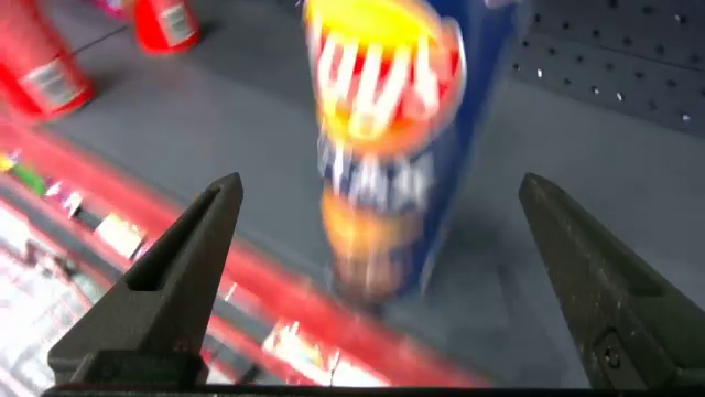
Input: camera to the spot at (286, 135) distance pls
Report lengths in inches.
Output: 13.0
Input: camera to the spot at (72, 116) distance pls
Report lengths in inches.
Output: 12.9
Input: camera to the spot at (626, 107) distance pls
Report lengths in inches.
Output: 13.8
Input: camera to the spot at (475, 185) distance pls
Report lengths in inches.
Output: 11.5
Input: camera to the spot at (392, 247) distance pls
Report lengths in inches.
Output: 5.6
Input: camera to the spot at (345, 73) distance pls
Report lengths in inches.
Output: 3.2
